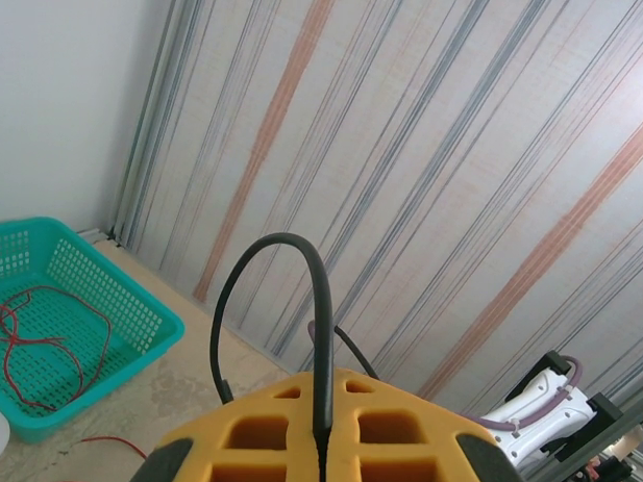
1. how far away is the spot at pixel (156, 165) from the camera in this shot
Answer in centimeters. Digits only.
87.9
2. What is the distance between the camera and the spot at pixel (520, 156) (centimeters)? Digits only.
63.4
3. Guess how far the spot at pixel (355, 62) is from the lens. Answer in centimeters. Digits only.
67.7
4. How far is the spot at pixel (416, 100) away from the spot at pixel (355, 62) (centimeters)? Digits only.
12.0
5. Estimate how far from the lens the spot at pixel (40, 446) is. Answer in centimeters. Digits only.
52.3
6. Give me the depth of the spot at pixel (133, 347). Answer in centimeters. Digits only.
69.4
